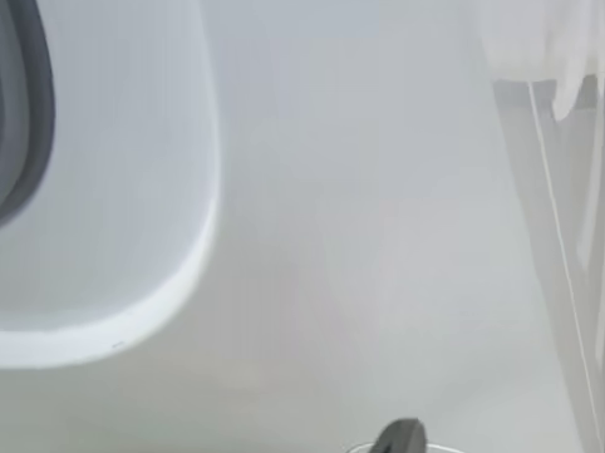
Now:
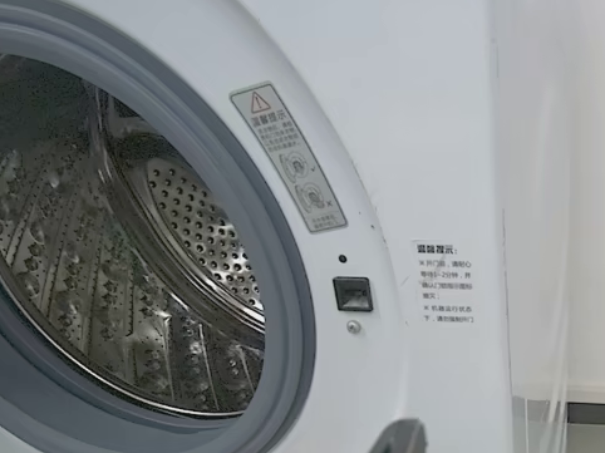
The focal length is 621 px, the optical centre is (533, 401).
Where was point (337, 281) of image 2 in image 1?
out of view
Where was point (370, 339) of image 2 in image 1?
out of view
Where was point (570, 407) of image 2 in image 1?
out of view
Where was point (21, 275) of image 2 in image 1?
out of view
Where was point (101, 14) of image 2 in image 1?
out of view
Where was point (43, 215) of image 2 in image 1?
out of view
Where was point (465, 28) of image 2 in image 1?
out of view
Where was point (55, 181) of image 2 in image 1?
out of view
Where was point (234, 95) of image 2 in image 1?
out of view
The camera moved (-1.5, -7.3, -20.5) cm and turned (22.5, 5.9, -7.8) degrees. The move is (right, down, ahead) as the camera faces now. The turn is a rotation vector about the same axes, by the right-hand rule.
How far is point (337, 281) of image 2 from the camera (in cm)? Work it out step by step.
Same point in image 1: out of view, so can't triangulate
Depth ~ 37.1 cm
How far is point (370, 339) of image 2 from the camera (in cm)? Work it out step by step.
Same point in image 1: out of view, so can't triangulate
Depth ~ 39.1 cm
